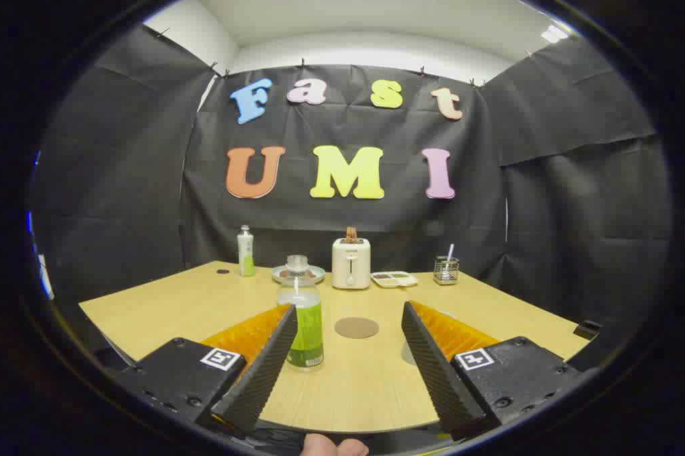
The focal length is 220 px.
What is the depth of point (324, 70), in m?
1.014
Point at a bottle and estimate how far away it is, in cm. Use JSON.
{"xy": [298, 293], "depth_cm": 24.6}
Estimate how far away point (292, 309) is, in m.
0.135
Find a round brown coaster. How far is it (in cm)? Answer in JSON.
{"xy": [355, 327], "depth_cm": 40.1}
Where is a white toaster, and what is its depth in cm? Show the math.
Position in the image: (351, 252)
Endpoints: (332, 263), (370, 263)
Apparent size = 370 - 332 = 38 px
Physical size: about 12.2 cm
Depth = focal length * physical size / apparent size = 220 * 12.2 / 38 = 70.6 cm
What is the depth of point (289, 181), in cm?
100.0
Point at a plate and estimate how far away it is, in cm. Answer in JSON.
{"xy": [316, 270], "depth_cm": 84.3}
